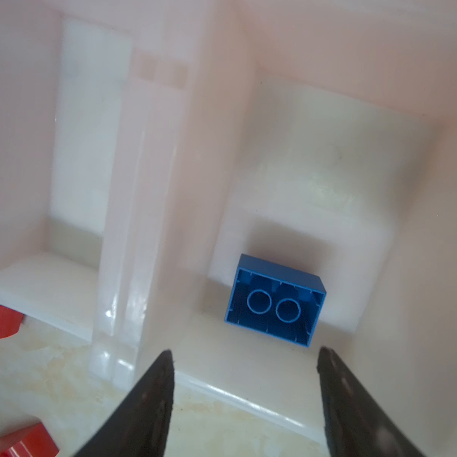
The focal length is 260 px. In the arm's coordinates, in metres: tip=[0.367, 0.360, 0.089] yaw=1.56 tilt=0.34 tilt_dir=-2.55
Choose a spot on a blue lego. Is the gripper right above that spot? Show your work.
Blue lego: pixel (276, 299)
Where the gripper would land: (259, 299)
Error right in the image ~ 0.009 m
Error up in the image ~ 0.001 m
Image right, in the arm's axes = (cos(yaw), sin(yaw)) = (cos(1.56), sin(1.56)) = (0.011, 1.000)
Image up, in the arm's axes = (-sin(yaw), cos(yaw)) = (-1.000, 0.011)
Move = error right * image right + error up * image up = 0.009 * (0.011, 1.000) + 0.001 * (-1.000, 0.011) = (-0.001, 0.009) m
Goal = tip + move = (0.367, 0.360) + (-0.001, 0.009) = (0.366, 0.369) m
Length of the move = sqrt((-0.001)**2 + 0.009**2) = 0.009 m
Lined up (within 0.02 m)? 0.009 < 0.02, so yes
